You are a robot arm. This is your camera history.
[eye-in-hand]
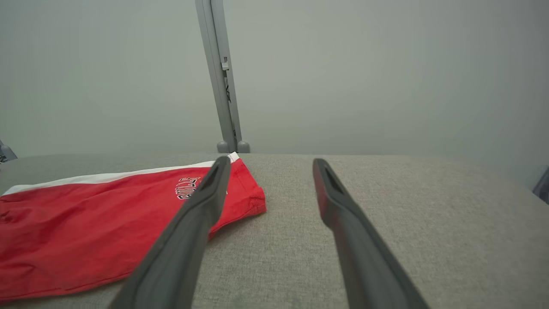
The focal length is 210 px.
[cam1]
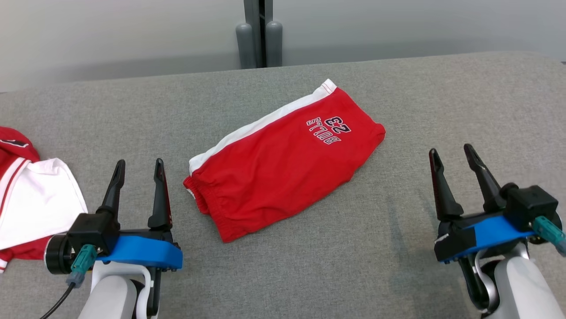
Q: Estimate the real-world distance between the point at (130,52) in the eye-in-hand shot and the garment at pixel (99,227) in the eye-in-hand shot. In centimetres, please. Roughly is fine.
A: I get 56 cm.
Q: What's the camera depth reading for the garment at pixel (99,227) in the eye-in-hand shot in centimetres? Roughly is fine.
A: The camera is 20 cm from the garment at pixel (99,227) in the eye-in-hand shot.
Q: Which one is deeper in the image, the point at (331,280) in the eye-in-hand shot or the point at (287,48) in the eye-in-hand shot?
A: The point at (287,48) in the eye-in-hand shot is deeper.
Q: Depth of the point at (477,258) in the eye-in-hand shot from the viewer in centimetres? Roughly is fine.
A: It's 19 cm away.
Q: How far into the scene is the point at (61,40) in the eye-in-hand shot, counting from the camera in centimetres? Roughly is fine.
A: Looks like 57 cm.
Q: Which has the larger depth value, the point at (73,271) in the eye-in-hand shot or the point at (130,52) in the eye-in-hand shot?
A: It's the point at (130,52) in the eye-in-hand shot.
